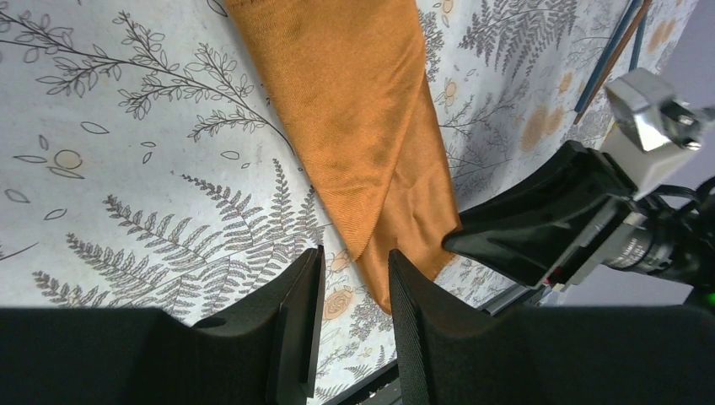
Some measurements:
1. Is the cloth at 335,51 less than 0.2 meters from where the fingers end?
yes
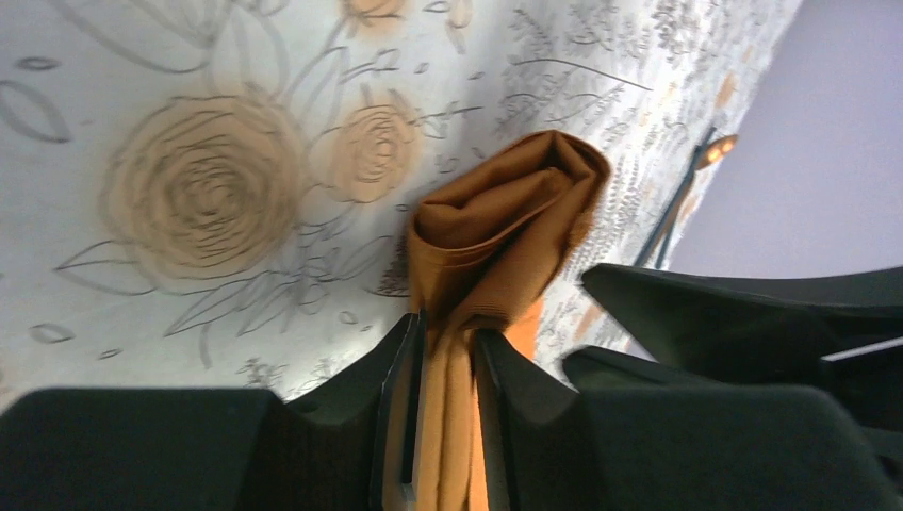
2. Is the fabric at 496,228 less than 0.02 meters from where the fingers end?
no
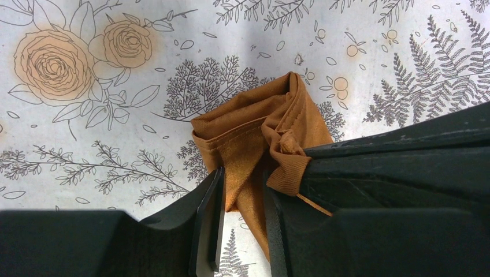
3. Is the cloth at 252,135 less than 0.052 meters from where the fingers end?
yes
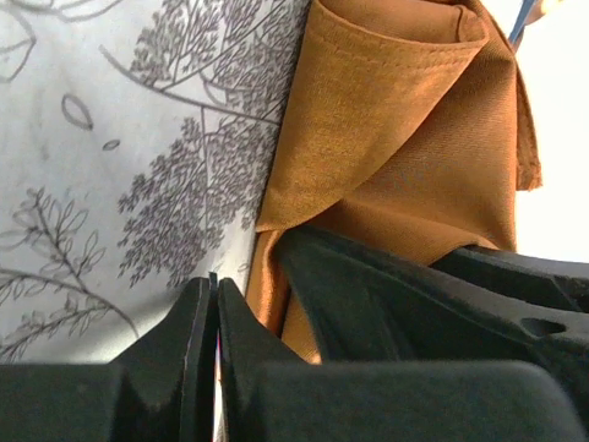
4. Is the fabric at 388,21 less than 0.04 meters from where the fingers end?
no
